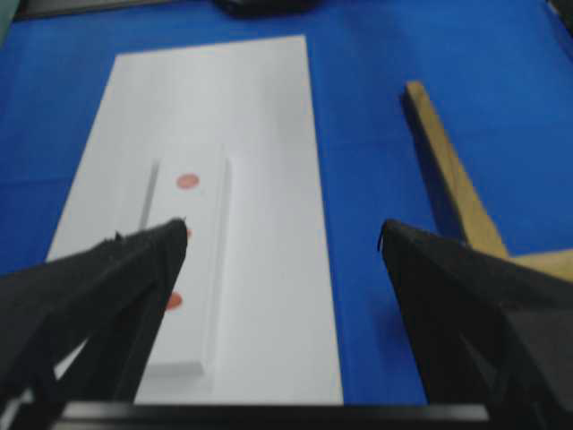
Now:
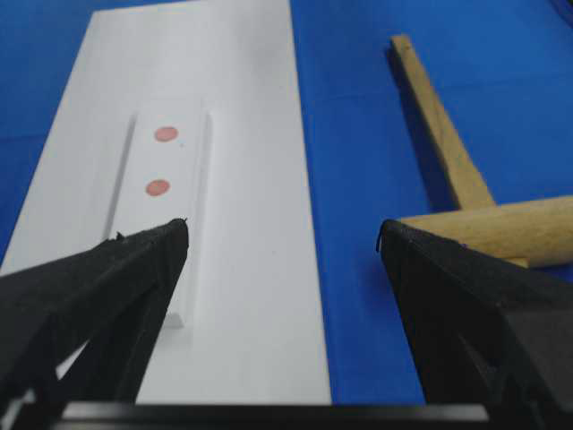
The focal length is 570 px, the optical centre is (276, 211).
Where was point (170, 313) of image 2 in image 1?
[191, 360]
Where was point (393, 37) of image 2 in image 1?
[407, 82]
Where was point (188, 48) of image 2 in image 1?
[208, 93]
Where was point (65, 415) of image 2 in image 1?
on the gripper
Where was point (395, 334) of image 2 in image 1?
[410, 385]
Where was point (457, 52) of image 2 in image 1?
[470, 99]
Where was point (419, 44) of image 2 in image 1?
[433, 90]
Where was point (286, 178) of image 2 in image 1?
[304, 225]
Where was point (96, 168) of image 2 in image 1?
[119, 213]
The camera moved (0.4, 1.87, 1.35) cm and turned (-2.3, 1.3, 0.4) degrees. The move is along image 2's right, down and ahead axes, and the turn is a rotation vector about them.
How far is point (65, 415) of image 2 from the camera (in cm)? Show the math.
Match in image 1: it moves with the camera, so can't triangulate
Depth by eye ~ 9.7 cm
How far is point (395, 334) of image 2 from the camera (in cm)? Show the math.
Match in image 1: (410, 385)
Lens distortion: small
Without the rotation = (410, 385) rotated by (2.3, -1.3, -0.4) degrees = (396, 359)
Parallax in y = 359 - 334 = 25 px
Pixels from centre = 359 - 211 = 148 px
Depth = (focal length * move down - pixels from centre * move ahead) / parallax = (570 * 1.87 - 148 * 1.35) / 25 = (1065.9 - 199.8) / 25 = 866.1 / 25 = 34.6 cm
